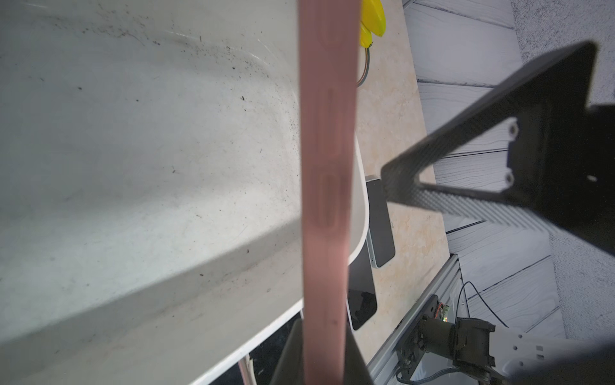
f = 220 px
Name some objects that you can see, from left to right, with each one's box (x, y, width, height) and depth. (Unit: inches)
- white plastic tub: [0, 0, 302, 384], 7.0 in
- black smartphone: [347, 240, 30, 90], 13.4 in

